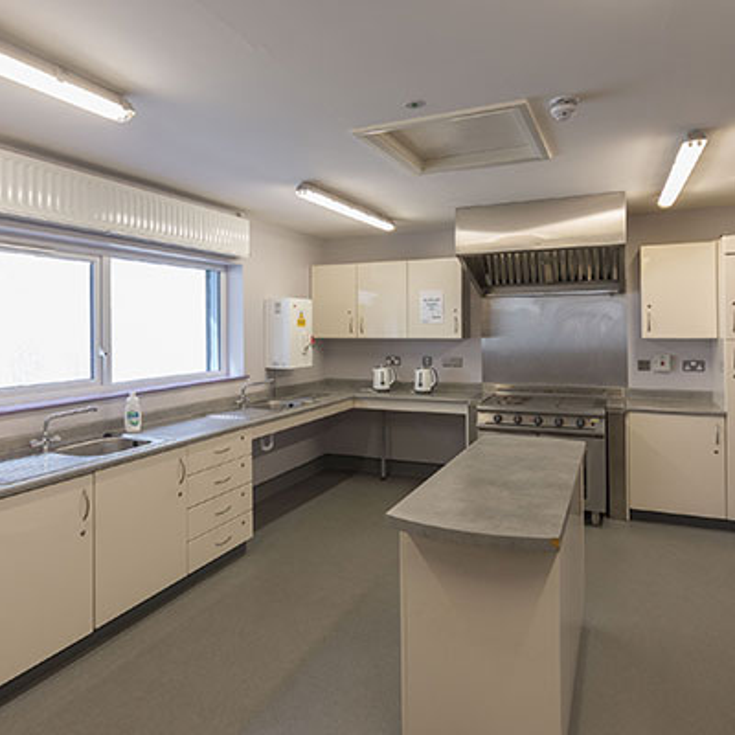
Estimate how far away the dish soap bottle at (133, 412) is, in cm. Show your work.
Opposite edges: (133, 391), (133, 433)
Actual size ≈ 26.1 cm
Size in pixels = 433 - 391 = 42 px
Focal length ≈ 540 px
Depth = focal length × actual size / size in pixels = 540 × 26.1 / 42 = 335.6 cm
